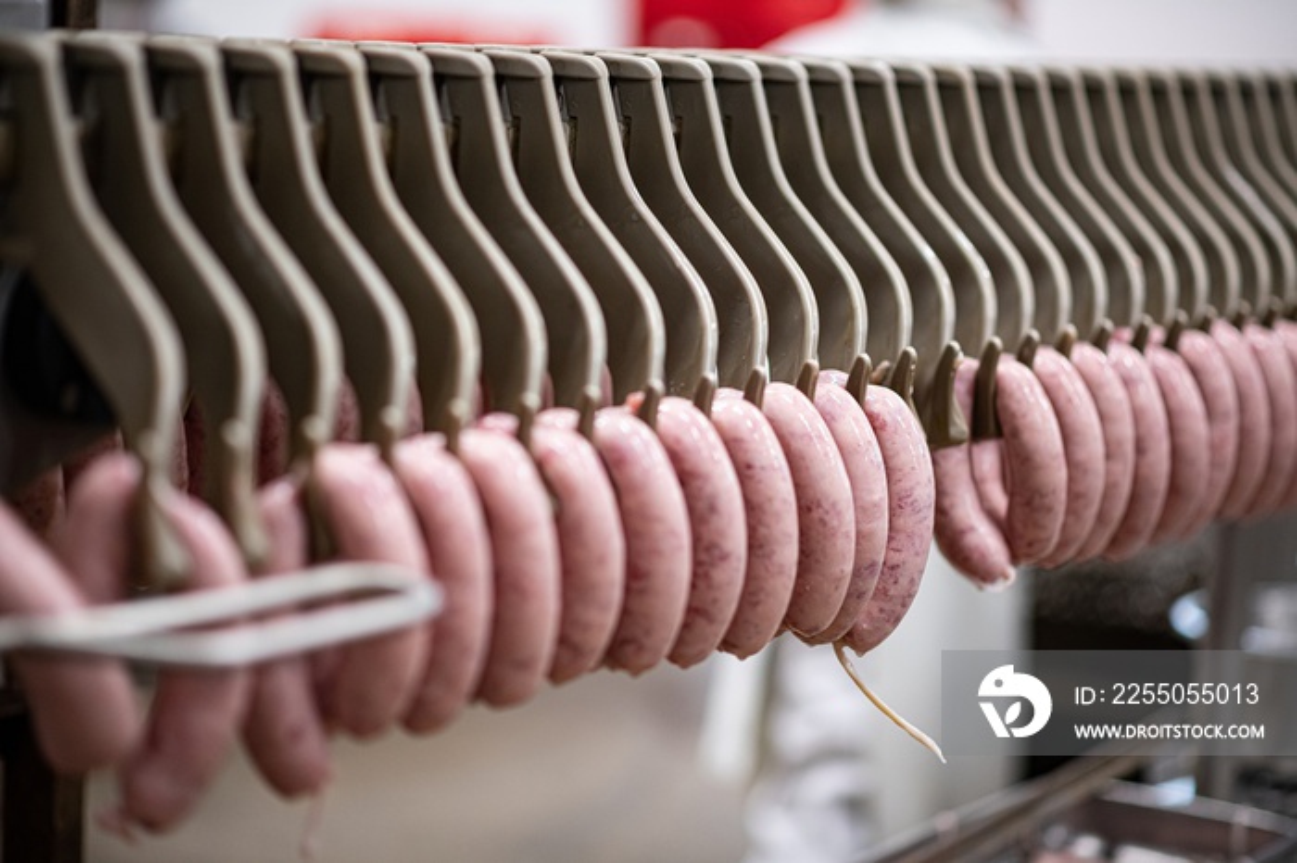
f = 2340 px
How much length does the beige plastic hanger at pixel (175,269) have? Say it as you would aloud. Twenty centimetres
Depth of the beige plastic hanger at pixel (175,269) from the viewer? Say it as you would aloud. Eighty-three centimetres
